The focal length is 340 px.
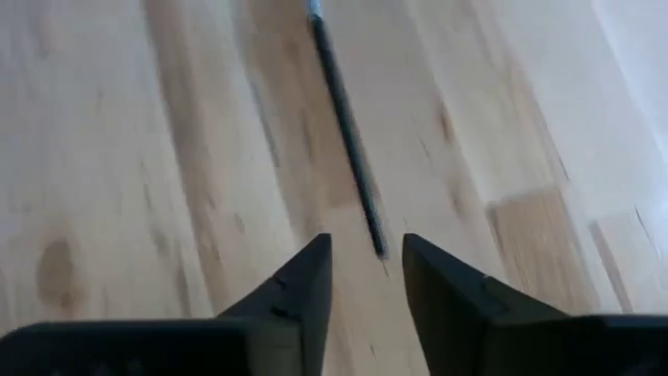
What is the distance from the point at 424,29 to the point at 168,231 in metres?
0.156

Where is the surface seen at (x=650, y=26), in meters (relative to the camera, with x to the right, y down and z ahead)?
(0.153, -0.080, 0.165)

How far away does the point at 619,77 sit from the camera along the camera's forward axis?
0.161 meters

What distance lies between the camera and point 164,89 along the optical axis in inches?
6.41

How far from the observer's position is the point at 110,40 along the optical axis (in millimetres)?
167

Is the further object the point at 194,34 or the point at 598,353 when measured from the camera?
the point at 194,34

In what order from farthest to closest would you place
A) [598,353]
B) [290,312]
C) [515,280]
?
[515,280] > [290,312] > [598,353]

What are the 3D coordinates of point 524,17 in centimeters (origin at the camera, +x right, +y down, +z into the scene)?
(9.2, -8.5, 16.7)

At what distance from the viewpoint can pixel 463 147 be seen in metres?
0.157

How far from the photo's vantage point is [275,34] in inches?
6.56

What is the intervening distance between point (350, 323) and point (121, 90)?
15.5 cm

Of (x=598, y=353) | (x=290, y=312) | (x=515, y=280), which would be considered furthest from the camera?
(x=515, y=280)

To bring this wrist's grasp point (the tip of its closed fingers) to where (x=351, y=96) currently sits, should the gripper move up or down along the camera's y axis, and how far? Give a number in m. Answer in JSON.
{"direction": "up", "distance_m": 0.062}

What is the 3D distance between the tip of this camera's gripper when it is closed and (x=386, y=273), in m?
0.045

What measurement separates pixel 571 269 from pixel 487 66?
0.102 m

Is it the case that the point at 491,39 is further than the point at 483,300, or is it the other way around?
the point at 491,39

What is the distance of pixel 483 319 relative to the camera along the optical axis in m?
0.059

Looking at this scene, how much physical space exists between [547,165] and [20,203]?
246mm

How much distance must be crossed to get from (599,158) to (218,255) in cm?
18.1

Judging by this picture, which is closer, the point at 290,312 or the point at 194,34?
the point at 290,312

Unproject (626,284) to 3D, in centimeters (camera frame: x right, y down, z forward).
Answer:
(12.6, 4.3, 14.7)

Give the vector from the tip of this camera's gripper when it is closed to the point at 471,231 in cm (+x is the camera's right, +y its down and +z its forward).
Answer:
(4.8, 0.1, 4.2)

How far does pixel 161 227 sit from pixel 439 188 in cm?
12.9

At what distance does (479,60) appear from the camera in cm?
16.4

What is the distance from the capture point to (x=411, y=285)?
9.5 centimetres

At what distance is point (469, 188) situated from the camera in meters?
0.154

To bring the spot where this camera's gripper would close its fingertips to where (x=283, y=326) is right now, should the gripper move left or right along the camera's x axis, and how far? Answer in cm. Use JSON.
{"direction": "left", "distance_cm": 1.9}
